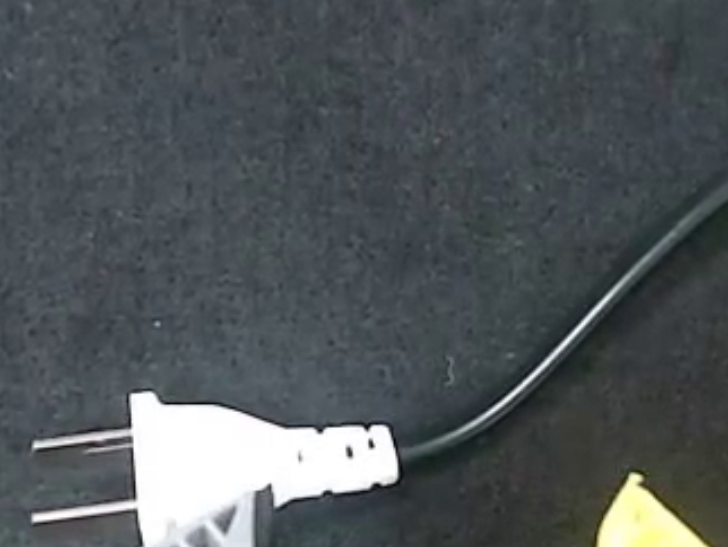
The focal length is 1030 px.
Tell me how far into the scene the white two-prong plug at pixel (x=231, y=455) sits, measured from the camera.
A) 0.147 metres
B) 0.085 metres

A)

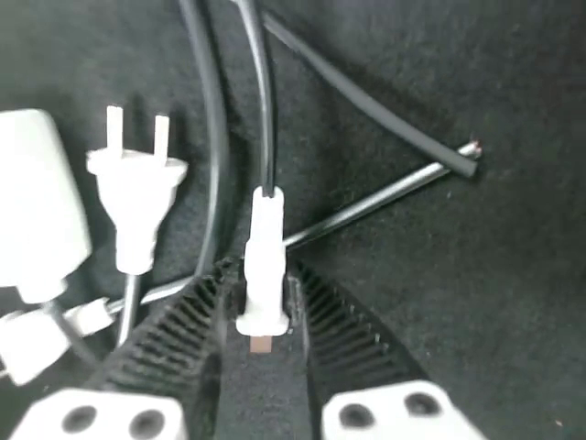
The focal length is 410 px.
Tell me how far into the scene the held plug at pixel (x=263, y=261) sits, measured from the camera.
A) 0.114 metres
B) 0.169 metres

A)

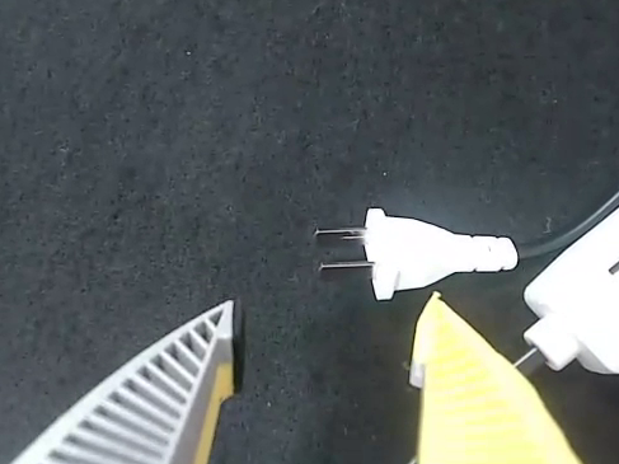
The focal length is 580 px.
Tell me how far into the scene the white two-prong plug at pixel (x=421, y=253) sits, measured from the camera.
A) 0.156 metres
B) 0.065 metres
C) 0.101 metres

A)

